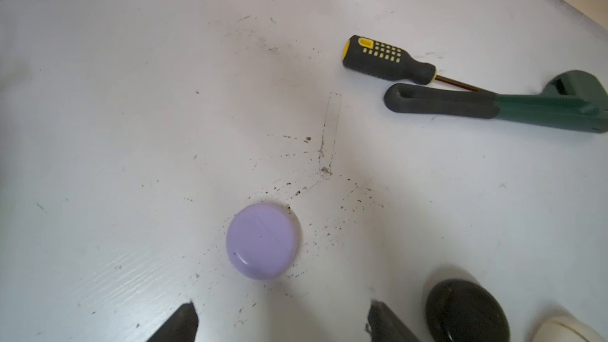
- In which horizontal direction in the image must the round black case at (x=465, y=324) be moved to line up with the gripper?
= left
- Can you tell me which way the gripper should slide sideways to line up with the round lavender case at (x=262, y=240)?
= left
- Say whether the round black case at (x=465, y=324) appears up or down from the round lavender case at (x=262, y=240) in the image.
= down
